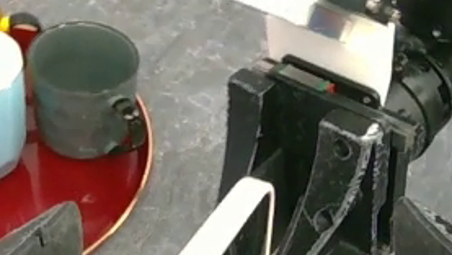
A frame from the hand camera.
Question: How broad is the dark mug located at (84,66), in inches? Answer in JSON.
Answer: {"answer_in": 3.2}

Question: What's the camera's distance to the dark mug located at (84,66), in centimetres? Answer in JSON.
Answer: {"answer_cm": 56.0}

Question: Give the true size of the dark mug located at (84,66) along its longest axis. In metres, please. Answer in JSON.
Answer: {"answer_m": 0.116}

